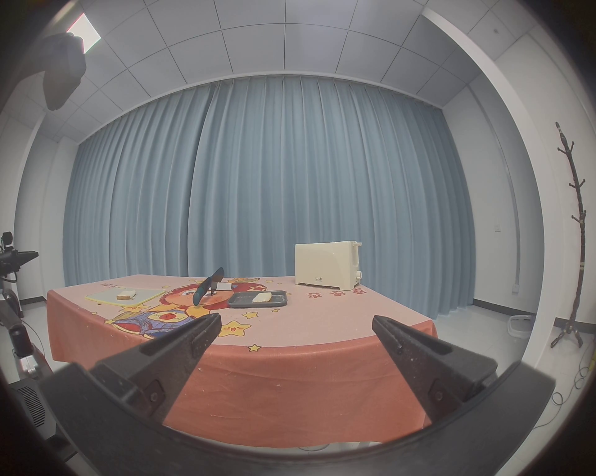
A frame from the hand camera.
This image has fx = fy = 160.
1. In this image, which is closer: the spot at 312,372 or the grey plate at 239,302?
spot at 312,372
2. Of the spot at 384,320 and the spot at 340,384, which lies nearer to the camera?
spot at 384,320
3. depth from camera for the spot at 247,265
(Unit: meters) Just the number.
1.263
4. what is distance of the spot at 233,264 to the camera
(Unit: meters) Just the number.
1.251
5. Based on this photo, what's the distance between the grey plate at 239,302 and the spot at 384,320? (Unit: meters) Just the number.
0.383
6. Checking: how far is the spot at 440,246 from my camera right now? (Unit: meters) Just the number.
1.369
